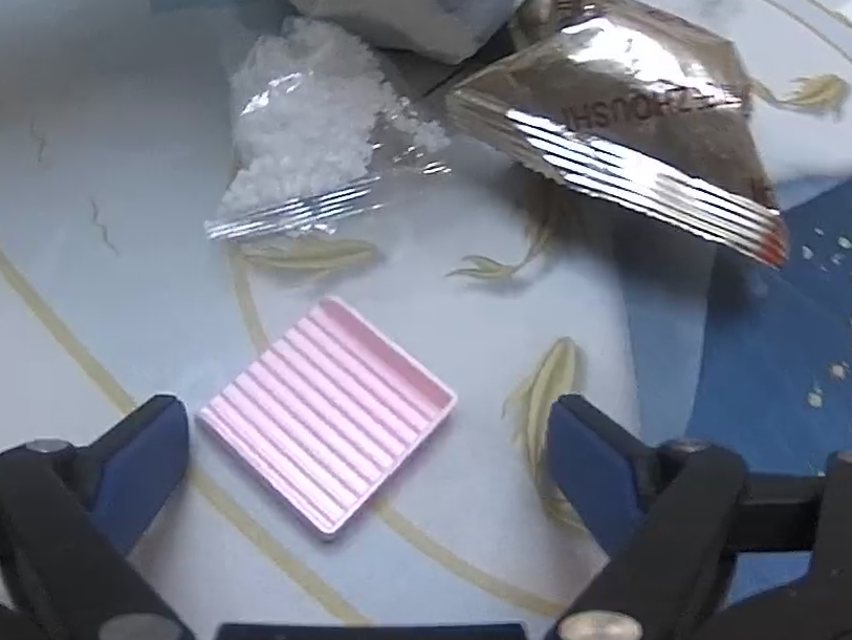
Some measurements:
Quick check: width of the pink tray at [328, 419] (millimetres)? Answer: About 45 mm across.
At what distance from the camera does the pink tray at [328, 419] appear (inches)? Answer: Close to 7 in.
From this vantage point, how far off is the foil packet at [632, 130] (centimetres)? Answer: Roughly 18 cm from the viewpoint.
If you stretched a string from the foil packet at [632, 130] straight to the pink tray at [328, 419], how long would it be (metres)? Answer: About 0.10 m apart.
